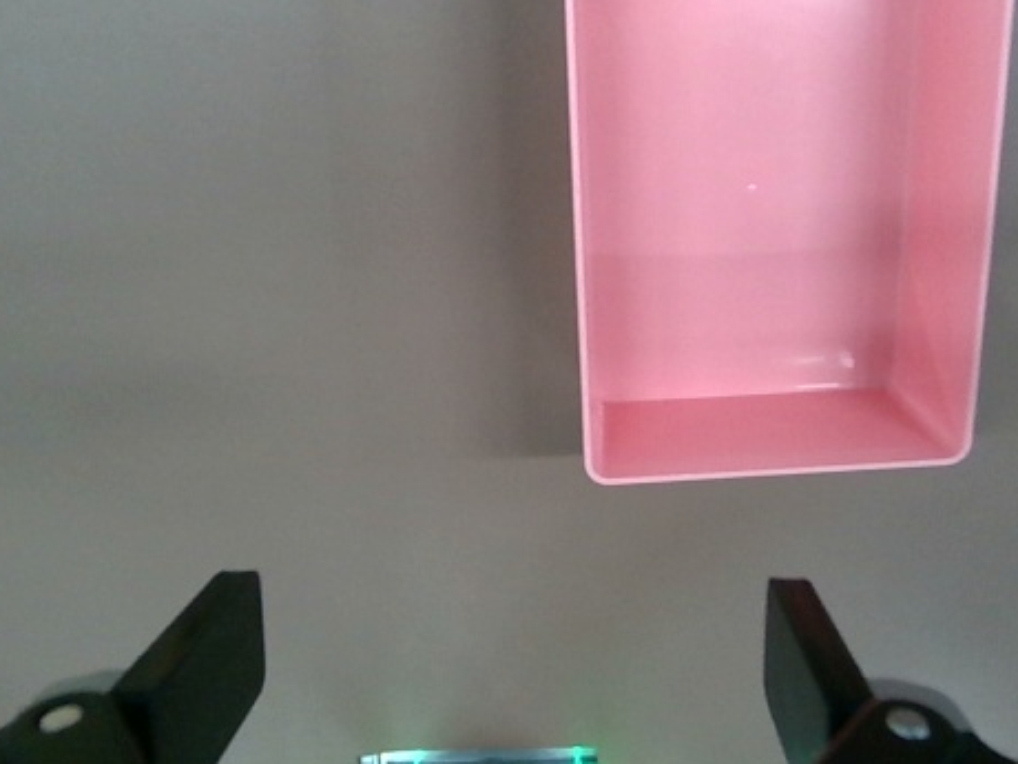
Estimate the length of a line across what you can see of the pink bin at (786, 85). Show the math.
Real span ≈ 25.7 cm
Edge pixels: (577, 205), (995, 191)
Apparent span = √((995 - 577)² + (205 - 191)²) = 418 px
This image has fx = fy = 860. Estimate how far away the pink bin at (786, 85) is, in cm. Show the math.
Depth = focal length · real span / apparent span = 860 · 25.7 / 418 = 52.9 cm
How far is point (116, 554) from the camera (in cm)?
63.9
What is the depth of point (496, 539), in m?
0.649
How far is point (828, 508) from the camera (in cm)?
65.3
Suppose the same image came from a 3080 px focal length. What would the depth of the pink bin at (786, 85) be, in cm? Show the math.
Depth = focal length · real span / apparent span = 3080 · 25.7 / 418 = 189.4 cm
